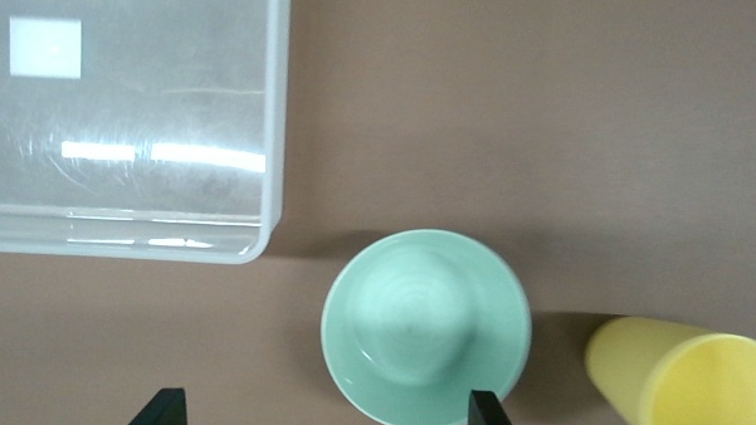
Input: Operator question: is the cup on the right of the gripper? Format: JSON
Output: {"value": true}
Input: Operator question: is the bowl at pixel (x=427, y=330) on the right of the gripper? Format: JSON
Output: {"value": true}
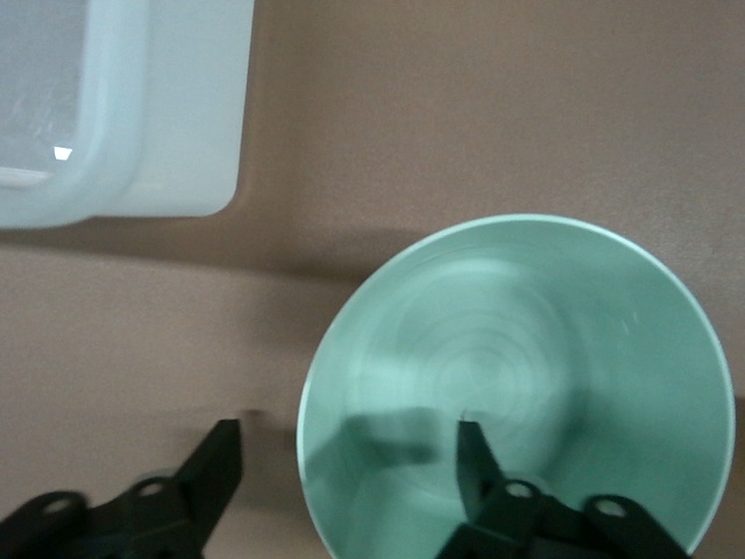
Input: Operator question: is the mint-green bowl at pixel (x=524, y=386) on the right of the gripper? Format: JSON
Output: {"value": true}
